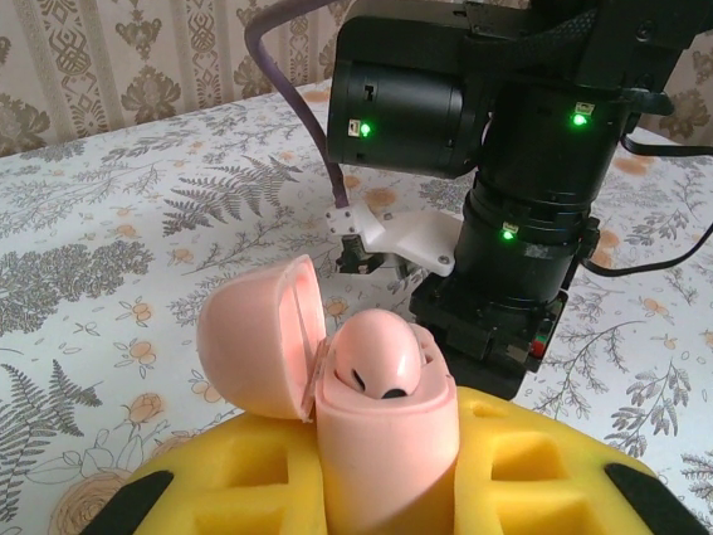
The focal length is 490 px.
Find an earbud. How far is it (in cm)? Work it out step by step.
Position in the image: (379, 355)
Edge pixels: (373, 309), (382, 398)
Span in the image = √((382 - 373)² + (398 - 309)²) = 89 px
Real span ≈ 1.3 cm
Depth = focal length × real span / span in the image = 490 × 1.3 / 89 = 7.2 cm
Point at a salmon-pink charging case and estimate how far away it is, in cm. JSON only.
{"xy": [267, 351], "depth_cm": 6.2}
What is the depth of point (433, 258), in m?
0.26
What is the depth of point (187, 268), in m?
0.38
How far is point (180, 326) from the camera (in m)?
0.34
